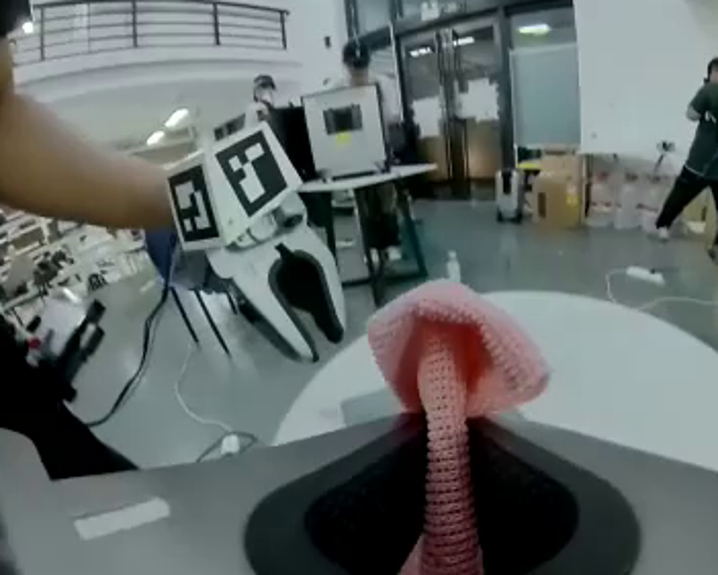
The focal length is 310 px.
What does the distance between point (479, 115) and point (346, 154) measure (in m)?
2.952

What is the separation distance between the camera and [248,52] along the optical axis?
4275mm

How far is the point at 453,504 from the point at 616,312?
422 mm

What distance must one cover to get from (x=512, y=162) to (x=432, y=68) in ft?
5.925

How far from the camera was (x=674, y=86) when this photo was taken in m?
1.668

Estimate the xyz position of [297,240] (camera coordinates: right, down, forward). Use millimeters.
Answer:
(-59, -44, 298)

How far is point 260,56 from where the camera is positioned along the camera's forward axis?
444.2 cm

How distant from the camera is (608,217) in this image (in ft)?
7.714

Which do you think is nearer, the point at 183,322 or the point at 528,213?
the point at 183,322

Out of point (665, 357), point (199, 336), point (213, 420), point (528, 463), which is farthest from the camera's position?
point (199, 336)

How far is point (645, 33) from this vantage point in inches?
64.23

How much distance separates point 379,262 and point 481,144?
270.1cm

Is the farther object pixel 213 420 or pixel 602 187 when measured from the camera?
pixel 602 187

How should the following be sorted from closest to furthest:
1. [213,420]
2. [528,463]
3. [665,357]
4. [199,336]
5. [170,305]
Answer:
[528,463]
[665,357]
[213,420]
[199,336]
[170,305]

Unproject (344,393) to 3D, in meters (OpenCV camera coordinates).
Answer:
(-0.019, 0.121, 0.354)

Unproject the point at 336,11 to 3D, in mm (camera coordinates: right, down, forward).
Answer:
(-647, -4415, 4060)

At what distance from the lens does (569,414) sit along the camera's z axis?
9.48 inches

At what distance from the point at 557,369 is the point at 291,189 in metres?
0.329

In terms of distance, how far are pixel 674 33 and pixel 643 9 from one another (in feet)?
1.378

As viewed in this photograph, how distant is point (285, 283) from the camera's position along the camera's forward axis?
33.5 centimetres

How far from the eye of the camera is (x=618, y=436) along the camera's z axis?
0.201 m

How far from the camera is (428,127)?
4.121m

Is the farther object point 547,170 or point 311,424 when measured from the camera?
point 547,170
